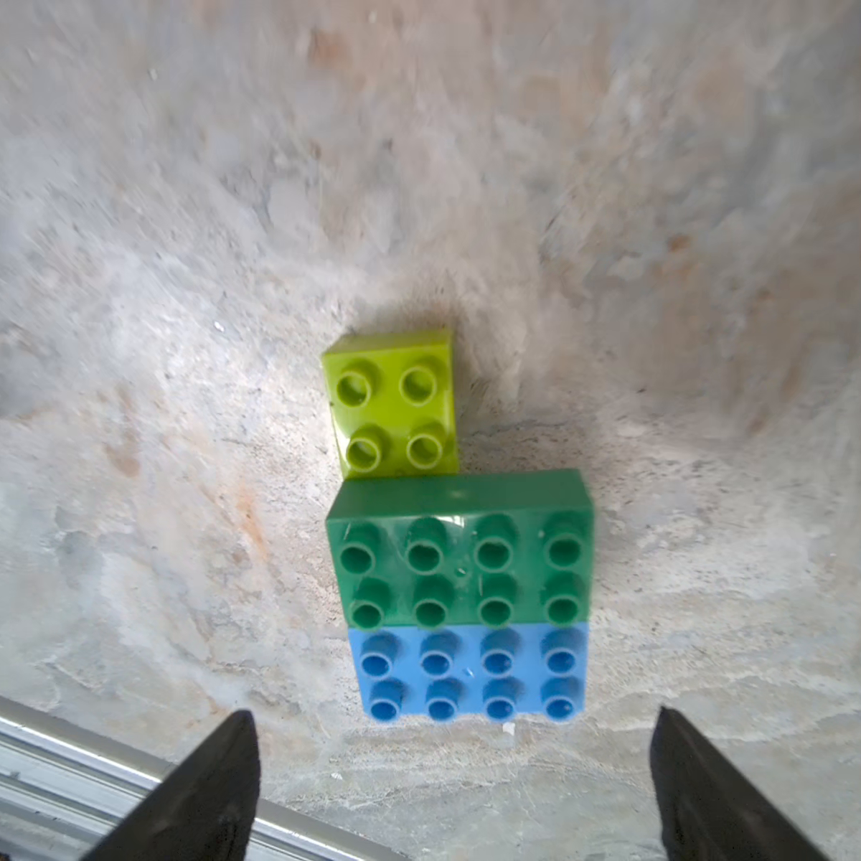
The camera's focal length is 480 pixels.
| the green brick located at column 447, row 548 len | 6.2 centimetres |
